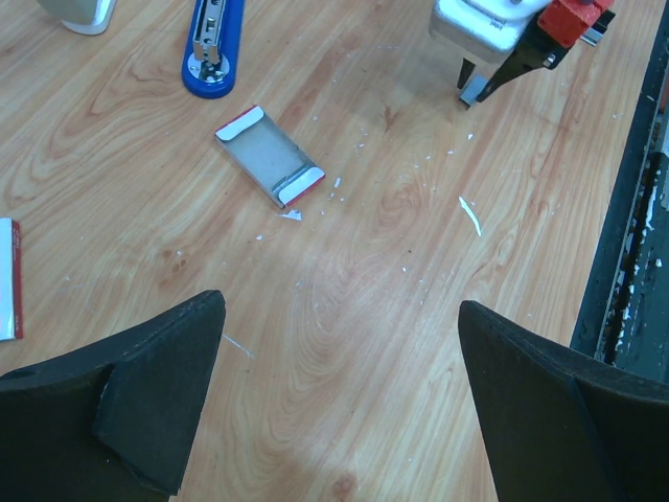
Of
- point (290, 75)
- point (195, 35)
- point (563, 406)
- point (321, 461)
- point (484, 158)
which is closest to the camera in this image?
point (563, 406)

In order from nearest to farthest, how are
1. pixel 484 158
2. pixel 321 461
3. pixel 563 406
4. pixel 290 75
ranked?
1. pixel 563 406
2. pixel 321 461
3. pixel 290 75
4. pixel 484 158

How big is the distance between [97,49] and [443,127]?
263mm

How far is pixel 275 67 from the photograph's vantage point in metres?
0.313

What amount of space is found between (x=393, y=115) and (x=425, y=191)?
69 mm

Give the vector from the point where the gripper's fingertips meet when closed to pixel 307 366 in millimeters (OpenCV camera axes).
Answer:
(-20, 52, 107)

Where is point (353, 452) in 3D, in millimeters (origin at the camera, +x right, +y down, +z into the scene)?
(8, 120, 248)

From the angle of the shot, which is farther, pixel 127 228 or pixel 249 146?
pixel 249 146

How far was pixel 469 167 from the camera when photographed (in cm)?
32.9

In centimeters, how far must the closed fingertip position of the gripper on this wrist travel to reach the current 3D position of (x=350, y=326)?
12.4

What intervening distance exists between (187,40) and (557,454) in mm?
329

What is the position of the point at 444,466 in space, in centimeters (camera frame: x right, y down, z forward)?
(6.6, 13.5, 25.8)

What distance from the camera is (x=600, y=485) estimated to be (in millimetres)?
68

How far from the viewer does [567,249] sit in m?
0.329

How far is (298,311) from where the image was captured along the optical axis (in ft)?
0.868

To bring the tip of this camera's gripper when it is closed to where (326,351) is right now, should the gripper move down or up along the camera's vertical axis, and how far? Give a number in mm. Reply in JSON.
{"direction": "down", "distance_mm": 44}

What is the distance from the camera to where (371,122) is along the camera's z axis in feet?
1.047

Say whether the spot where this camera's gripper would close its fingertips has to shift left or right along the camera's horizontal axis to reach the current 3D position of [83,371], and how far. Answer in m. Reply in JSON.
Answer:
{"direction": "left", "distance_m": 0.047}

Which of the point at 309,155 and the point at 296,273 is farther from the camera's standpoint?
the point at 309,155

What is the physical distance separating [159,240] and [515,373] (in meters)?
0.226

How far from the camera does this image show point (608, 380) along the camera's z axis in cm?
7.7

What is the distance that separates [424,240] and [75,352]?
0.245 metres

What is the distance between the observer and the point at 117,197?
0.847ft

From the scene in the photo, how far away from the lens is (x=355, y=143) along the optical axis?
1.018ft

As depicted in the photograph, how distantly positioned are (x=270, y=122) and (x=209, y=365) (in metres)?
0.202

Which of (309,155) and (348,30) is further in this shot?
(348,30)

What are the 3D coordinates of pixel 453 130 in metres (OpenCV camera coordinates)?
(0.093, -0.103, 0.336)
